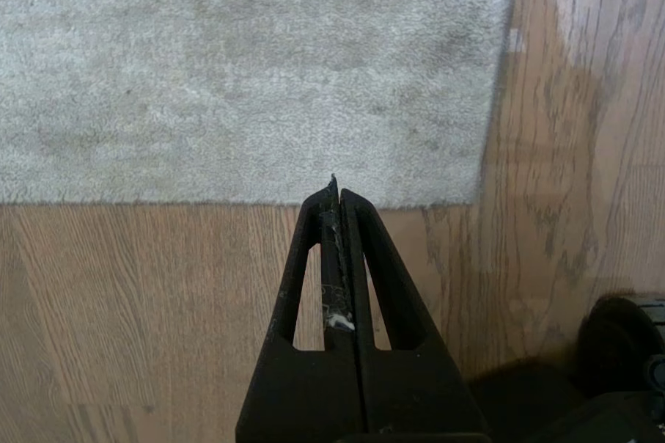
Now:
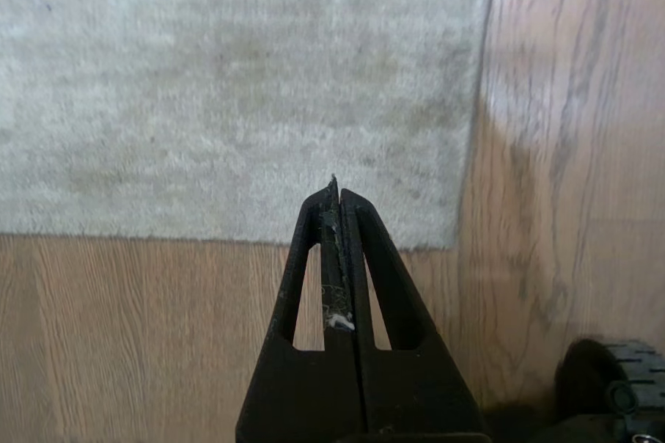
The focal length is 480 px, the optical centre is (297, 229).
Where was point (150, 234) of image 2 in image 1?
[137, 198]
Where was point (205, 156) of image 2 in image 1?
[191, 109]
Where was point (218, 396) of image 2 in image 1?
[224, 360]
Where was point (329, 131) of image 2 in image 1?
[333, 75]
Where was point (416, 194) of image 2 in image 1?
[433, 146]
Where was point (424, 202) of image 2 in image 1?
[442, 154]
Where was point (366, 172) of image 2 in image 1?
[377, 122]
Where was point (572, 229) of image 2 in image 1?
[610, 176]
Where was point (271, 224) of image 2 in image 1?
[270, 184]
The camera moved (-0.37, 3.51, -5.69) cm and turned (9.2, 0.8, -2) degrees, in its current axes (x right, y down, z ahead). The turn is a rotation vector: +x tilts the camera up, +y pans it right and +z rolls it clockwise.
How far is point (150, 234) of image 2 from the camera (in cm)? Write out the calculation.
Same point in image 1: (137, 198)
Lens distortion: small
Corrected for the turn = (137, 198) rotated by (-9.2, -0.8, 2) degrees = (129, 270)
Shift in y = 270 − 234 = 36 px
Pixels from centre = 270 − 229 = 41 px
Depth = (focal length × move down − pixels from centre × move ahead) / shift = (480 × 3.51 − 41 × (-5.69)) / 36 = (1684.8 − (-233.29)) / 36 = 1918.09 / 36 = 53.3 cm
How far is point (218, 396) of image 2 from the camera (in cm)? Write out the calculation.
Same point in image 1: (224, 360)
Lens distortion: small
Corrected for the turn = (224, 360) rotated by (-9.2, -0.8, 2) degrees = (206, 445)
Shift in y = 445 − 396 = 49 px
Pixels from centre = 445 − 229 = 216 px
Depth = (focal length × move down − pixels from centre × move ahead) / shift = (480 × 3.51 − 216 × (-5.69)) / 49 = (1684.8 − (-1229.04)) / 49 = 2913.84 / 49 = 59.5 cm
